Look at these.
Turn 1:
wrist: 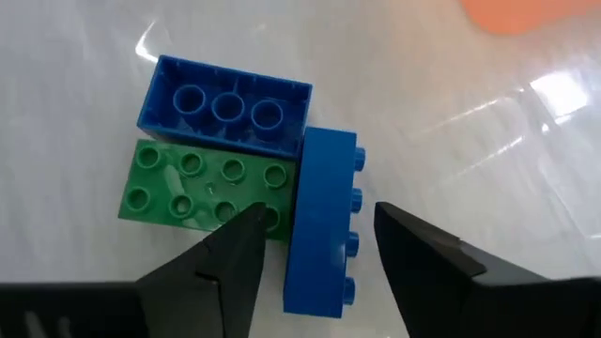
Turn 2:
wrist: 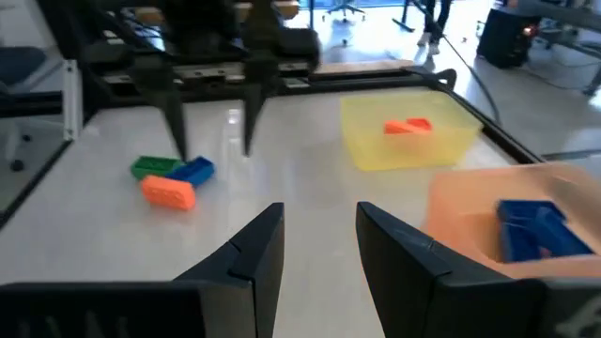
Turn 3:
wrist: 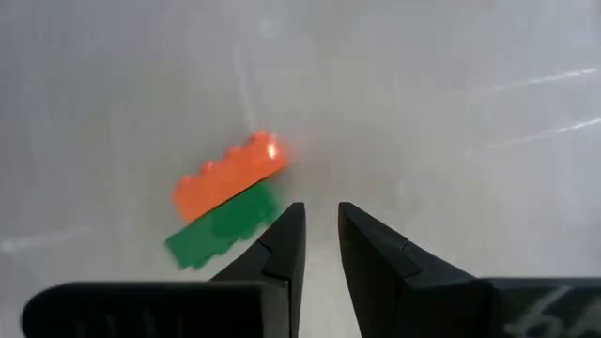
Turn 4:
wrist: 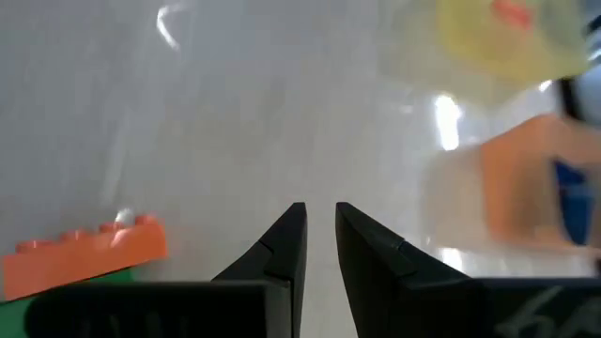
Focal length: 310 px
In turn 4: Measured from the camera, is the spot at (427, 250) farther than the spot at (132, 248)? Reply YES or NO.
YES.

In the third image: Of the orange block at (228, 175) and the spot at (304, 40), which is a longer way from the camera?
The spot at (304, 40).

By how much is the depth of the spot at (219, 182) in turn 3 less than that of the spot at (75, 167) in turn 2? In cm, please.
30.2 centimeters.

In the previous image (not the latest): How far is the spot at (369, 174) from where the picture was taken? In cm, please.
Roughly 19.7 centimeters.

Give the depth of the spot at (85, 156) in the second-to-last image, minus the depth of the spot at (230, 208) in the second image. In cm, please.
-19.2 centimeters.

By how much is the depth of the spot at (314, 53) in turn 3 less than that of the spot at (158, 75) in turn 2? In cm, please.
3.5 centimeters.

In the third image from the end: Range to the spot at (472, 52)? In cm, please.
Roughly 329.6 centimeters.

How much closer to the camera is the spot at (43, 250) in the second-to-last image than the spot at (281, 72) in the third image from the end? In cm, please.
7.7 centimeters.

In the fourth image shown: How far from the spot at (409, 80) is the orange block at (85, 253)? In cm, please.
Roughly 30.5 centimeters.

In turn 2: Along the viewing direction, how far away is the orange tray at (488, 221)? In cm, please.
Roughly 36.7 centimeters.

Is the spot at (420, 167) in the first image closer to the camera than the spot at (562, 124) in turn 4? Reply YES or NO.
YES.

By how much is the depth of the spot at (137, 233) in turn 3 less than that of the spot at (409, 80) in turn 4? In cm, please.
11.2 centimeters.

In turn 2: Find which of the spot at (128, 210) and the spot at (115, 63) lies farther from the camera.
The spot at (128, 210).

